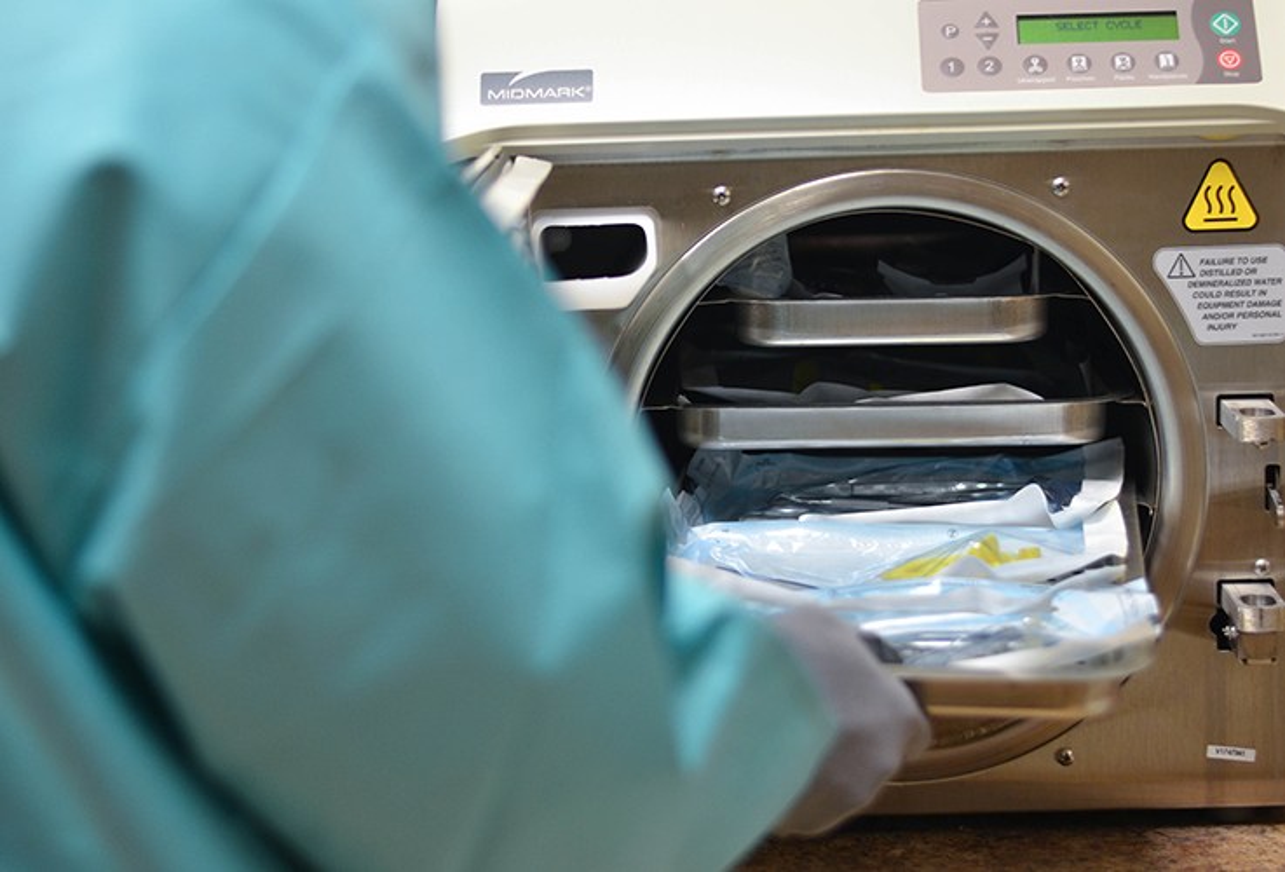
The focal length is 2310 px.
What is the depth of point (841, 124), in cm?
118.4
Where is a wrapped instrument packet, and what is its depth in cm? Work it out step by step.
Pixel: (940, 557)
Edge pixels: (679, 529), (1146, 585)
Apparent span = √((1146 - 679)² + (585 - 529)²) = 470 px
Actual span ≈ 24.1 cm
Depth = focal length · actual span / apparent span = 2310 · 24.1 / 470 = 118.4 cm
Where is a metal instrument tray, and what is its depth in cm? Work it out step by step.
Pixel: (895, 424)
Edge pixels: (679, 428), (1104, 421)
Apparent span = √((1104 - 679)² + (428 - 421)²) = 425 px
Actual span ≈ 23.0 cm
Depth = focal length · actual span / apparent span = 2310 · 23.0 / 425 = 125.0 cm
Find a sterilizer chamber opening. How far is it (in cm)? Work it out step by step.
Pixel: (902, 344)
Edge pixels: (693, 297), (1158, 464)
Apparent span = √((1158 - 693)² + (464 - 297)²) = 494 px
Actual span ≈ 28.1 cm
Depth = focal length · actual span / apparent span = 2310 · 28.1 / 494 = 131.4 cm
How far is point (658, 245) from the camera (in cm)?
122.4
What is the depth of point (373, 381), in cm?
73.6
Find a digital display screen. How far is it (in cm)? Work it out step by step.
Pixel: (1097, 28)
Edge pixels: (1017, 30), (1177, 25)
Apparent span = √((1177 - 1017)² + (30 - 25)²) = 160 px
Actual span ≈ 8.3 cm
Depth = focal length · actual span / apparent span = 2310 · 8.3 / 160 = 119.8 cm
